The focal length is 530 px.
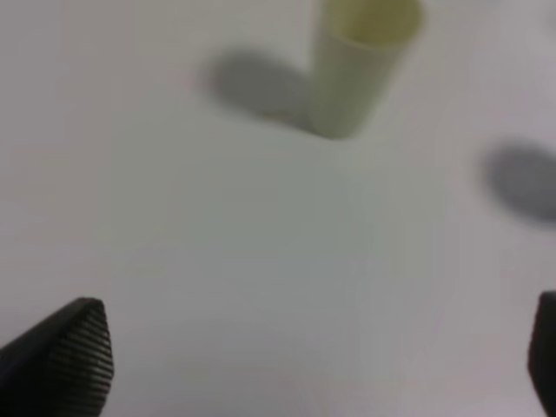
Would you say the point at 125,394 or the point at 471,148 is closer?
the point at 125,394

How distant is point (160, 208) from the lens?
1.216ft

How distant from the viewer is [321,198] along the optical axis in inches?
15.16

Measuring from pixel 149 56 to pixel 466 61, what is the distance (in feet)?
0.924

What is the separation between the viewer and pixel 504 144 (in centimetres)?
42.9

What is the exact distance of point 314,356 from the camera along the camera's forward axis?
0.319m

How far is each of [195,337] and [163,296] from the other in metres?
0.034

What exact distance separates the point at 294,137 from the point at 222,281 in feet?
0.443

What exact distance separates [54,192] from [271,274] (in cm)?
16.3

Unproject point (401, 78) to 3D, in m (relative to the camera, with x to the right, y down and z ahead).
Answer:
(0.109, -0.110, 0.464)

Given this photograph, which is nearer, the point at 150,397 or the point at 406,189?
the point at 150,397

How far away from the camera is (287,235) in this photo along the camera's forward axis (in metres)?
0.365

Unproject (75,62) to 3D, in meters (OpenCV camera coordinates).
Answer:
(-0.168, -0.119, 0.443)

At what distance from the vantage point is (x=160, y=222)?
36.4 cm

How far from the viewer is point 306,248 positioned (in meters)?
0.361

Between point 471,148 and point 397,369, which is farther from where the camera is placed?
point 471,148

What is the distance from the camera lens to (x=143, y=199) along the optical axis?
373 millimetres
